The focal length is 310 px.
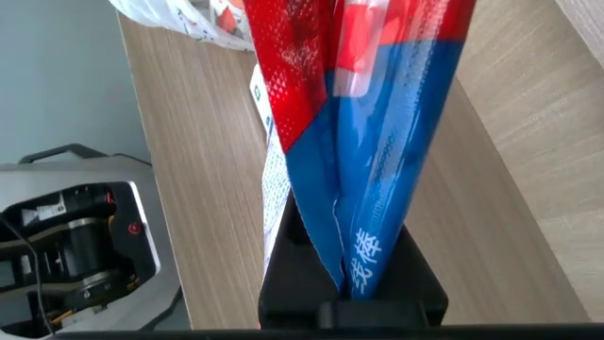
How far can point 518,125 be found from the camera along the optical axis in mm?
434

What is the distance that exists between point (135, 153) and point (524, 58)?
1.072 m

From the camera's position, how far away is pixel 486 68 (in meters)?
0.456

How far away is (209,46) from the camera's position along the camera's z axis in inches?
16.65

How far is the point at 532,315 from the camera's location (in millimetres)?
402

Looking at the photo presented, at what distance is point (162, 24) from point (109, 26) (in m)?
1.046

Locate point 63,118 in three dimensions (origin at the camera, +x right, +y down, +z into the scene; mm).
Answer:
(-806, -171, 1030)

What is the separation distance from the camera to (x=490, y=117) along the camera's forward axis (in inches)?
18.53

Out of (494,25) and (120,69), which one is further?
(120,69)

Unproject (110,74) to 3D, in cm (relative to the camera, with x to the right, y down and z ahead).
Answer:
(-70.2, -34.8, 112.1)

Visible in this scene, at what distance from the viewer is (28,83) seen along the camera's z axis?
106.8 centimetres

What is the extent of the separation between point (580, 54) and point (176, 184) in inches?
19.08

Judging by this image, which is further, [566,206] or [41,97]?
[41,97]

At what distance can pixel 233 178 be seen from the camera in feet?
1.223

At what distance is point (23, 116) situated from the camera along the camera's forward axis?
103.8cm

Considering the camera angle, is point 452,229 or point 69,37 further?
point 69,37

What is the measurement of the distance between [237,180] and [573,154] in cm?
41.5

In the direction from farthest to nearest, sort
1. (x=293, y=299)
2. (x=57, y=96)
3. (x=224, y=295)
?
(x=57, y=96) → (x=224, y=295) → (x=293, y=299)

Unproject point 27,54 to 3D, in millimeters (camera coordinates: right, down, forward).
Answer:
(-968, -405, 1077)

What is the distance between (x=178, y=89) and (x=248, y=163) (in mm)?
134

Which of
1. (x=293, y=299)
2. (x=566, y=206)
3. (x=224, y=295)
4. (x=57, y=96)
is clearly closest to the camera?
(x=293, y=299)

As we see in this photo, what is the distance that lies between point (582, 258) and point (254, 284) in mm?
419

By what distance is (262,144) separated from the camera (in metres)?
0.395
